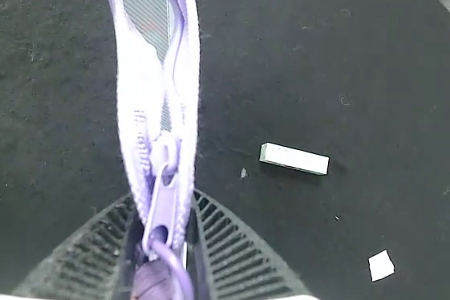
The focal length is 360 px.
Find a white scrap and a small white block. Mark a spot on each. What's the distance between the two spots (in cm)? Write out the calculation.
White scrap: pixel (379, 265), depth ≈ 33.2 cm
Small white block: pixel (295, 157), depth ≈ 32.4 cm
Difference across the image ≈ 12.6 cm
Depth difference = 33.2 - 32.4 = 0.8 cm
Straight-line distance = √(difference across the image² + depth difference²) = √(12.6² + 0.8²) = 12.6 cm
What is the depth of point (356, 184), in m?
0.342
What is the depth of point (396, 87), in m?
0.366
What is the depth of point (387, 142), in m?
0.354
